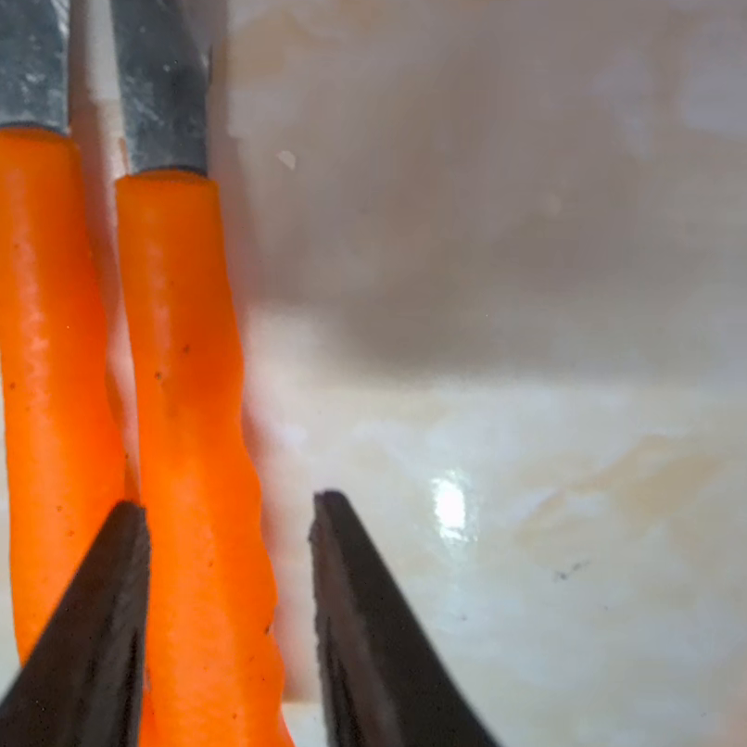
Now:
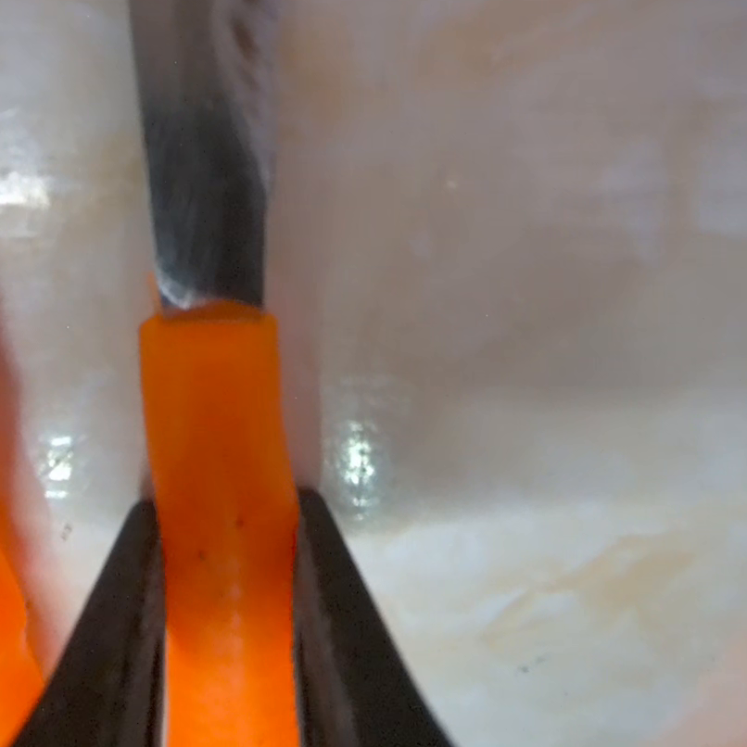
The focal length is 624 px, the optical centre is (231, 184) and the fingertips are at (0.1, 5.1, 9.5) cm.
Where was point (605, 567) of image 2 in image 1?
[632, 469]
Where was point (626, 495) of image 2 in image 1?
[646, 391]
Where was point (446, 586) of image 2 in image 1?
[482, 478]
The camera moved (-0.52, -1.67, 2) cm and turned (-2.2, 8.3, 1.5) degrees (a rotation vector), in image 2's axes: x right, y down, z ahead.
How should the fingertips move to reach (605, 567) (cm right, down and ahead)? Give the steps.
Same point in image 1: (632, 469)
Lens distortion: small
With the camera's turn undone = (632, 469) rotated by (2.2, -8.3, -1.5) degrees = (516, 412)
Shift in y = 412 − 567 = -155 px
Pixels from centre = 412 − 184 = 228 px
Depth = (focal length × move down − pixels from centre × move ahead) / shift = (624 × (-1.67) − 228 × 2) / (-155) = (-1042.08 − 456) / (-155) = -1498.08 / (-155) = 9.7 cm
Right of the camera ≈ 5.8 cm
Down from the camera ≈ 5.6 cm
Offset = (right, down, depth) − fingertips = (5.8, 5.6, 9.7) − (0.1, 5.1, 9.5) = (5.7, 0.5, 0.2) cm
Between the fingers? no
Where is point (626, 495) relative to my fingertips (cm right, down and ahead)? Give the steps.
Same point in image 1: (646, 391)
Lens distortion: small
With the camera's turn undone = (646, 391) rotated by (2.2, -8.3, -1.5) degrees = (527, 341)
Shift in y = 341 − 495 = -154 px
Pixels from centre = 341 − 184 = 157 px
Depth = (focal length × move down − pixels from centre × move ahead) / shift = (624 × (-1.67) − 157 × 2) / (-154) = (-1042.08 − 314) / (-154) = -1356.08 / (-154) = 8.8 cm
Right of the camera ≈ 5.6 cm
Down from the camera ≈ 4.1 cm
Offset = (right, down, depth) − fingertips = (5.6, 4.1, 8.8) − (0.1, 5.1, 9.5) = (5.5, -1.0, -0.7) cm
Between the fingers? no
